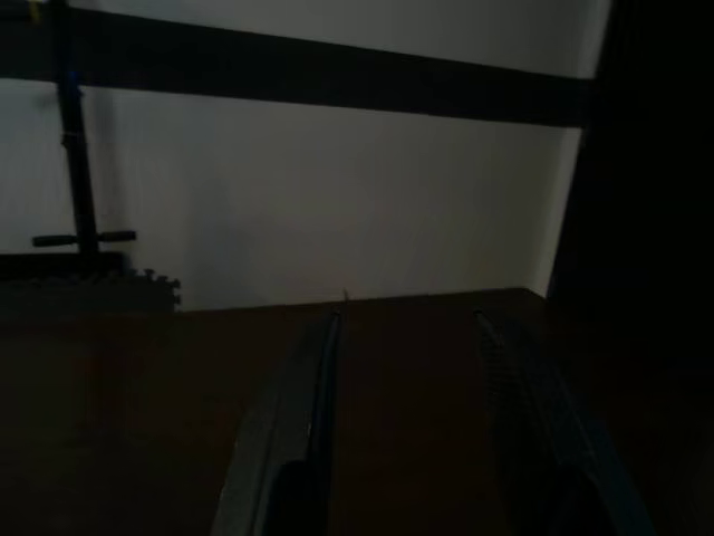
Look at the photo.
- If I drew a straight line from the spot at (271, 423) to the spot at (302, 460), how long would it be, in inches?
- 0.3in
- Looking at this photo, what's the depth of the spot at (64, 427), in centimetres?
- 38.3cm
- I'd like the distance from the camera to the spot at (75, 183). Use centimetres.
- 111.9cm
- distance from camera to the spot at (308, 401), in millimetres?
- 74mm
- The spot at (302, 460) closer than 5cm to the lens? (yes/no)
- no
